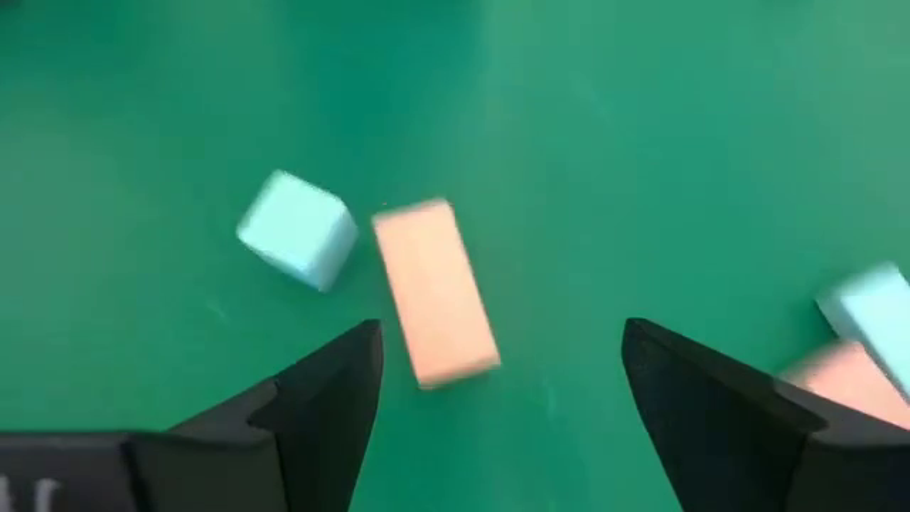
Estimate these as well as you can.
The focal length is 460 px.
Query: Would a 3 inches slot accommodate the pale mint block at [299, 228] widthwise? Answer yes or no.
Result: yes
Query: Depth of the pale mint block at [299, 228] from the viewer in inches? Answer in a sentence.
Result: The pale mint block at [299, 228] appears at a camera distance of 6.8 inches.
